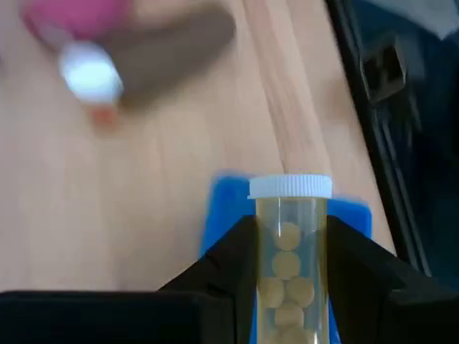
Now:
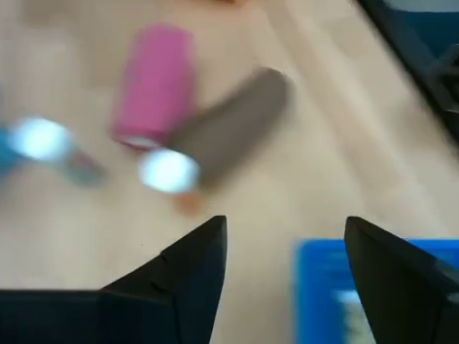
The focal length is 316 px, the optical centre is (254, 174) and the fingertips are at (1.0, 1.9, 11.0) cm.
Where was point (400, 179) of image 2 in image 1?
[313, 143]
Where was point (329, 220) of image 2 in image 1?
[247, 161]
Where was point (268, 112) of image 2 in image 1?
[209, 48]
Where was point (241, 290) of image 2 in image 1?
[159, 211]
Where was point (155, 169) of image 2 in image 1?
[75, 71]
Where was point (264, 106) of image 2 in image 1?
[205, 41]
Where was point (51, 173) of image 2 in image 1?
out of view
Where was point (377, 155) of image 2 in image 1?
[299, 119]
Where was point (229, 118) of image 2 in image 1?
[166, 42]
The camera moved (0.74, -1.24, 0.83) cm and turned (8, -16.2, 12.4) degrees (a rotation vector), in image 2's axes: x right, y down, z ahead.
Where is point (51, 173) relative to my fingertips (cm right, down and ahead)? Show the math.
Match in image 1: out of view, so can't triangulate
Depth by eye ~ 26.7 cm
Right of the camera ~ -17.4 cm
Down from the camera ~ -0.1 cm
From the fingertips = (right, down, depth) - fingertips = (-17.4, -0.1, 26.7) - (1.0, 1.9, 11.0) = (-18.4, -2.0, 15.7) cm
Between the fingers? no
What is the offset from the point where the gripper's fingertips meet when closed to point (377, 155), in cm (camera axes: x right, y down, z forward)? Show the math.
Match in image 1: (299, 119)
Lens distortion: small, but the shift is too small to rely on once the turn is undone
Depth by eye ~ 27.7 cm
Right of the camera = (x - centre x) * depth / focal length = (377 - 254) * 27.7 / 316 = 10.8 cm
Down from the camera = (y - centre y) * depth / focal length = (155 - 174) * 27.7 / 316 = -1.7 cm
From the fingertips = (right, down, depth) - fingertips = (10.8, -1.7, 27.7) - (1.0, 1.9, 11.0) = (9.8, -3.6, 16.7) cm
Between the fingers? no
